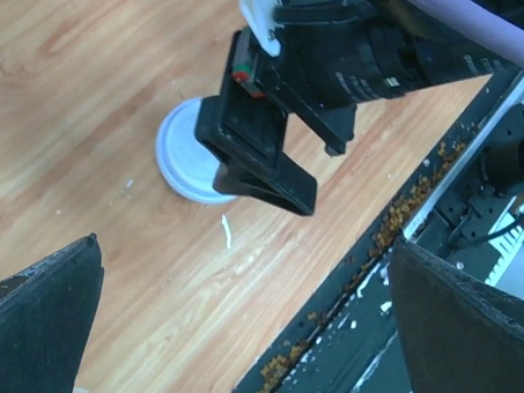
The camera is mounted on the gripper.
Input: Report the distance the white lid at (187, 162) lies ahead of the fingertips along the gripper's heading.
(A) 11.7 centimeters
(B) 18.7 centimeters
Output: (B) 18.7 centimeters
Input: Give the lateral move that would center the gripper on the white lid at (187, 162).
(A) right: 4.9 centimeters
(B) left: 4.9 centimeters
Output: (B) left: 4.9 centimeters
